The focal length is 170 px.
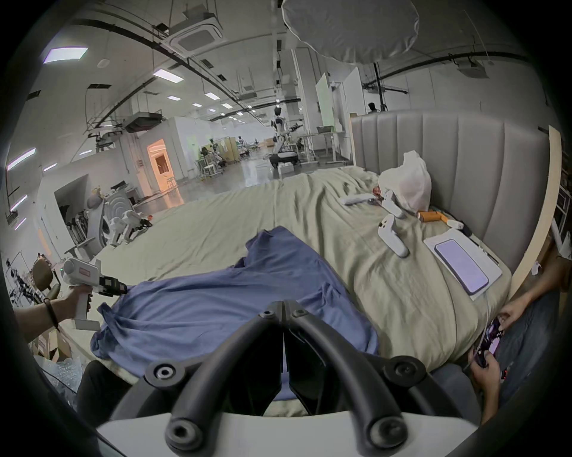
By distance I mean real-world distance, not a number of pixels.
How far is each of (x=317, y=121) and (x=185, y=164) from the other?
5.274 m

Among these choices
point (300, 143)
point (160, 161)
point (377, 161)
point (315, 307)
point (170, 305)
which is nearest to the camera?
point (315, 307)

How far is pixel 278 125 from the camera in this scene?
354.5 cm

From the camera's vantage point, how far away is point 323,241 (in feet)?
1.450

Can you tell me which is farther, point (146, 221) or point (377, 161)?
point (146, 221)

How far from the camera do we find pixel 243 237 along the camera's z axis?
0.539 m

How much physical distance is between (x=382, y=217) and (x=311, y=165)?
11.565 feet

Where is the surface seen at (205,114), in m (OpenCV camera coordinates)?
(-3.549, -5.041, 5.806)

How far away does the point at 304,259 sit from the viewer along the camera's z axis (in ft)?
1.275

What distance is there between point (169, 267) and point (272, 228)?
36.6cm

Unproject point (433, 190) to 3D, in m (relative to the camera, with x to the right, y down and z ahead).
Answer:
(0.530, -0.138, 0.447)

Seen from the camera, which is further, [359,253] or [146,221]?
[146,221]

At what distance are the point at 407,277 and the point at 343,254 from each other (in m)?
0.157

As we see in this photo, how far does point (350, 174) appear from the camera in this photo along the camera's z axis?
0.900 meters

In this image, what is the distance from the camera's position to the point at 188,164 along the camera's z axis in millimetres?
5865

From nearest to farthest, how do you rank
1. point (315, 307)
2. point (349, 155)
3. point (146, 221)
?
1. point (315, 307)
2. point (146, 221)
3. point (349, 155)

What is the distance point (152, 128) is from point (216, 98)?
3.103 m

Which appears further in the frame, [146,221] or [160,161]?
[160,161]

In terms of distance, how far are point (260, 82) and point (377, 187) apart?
311.74 inches

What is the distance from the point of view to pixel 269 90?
225.46 inches

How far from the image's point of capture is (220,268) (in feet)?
1.380

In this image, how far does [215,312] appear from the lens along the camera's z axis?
0.298m

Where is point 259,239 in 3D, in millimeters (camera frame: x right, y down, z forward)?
(-76, 31, 474)
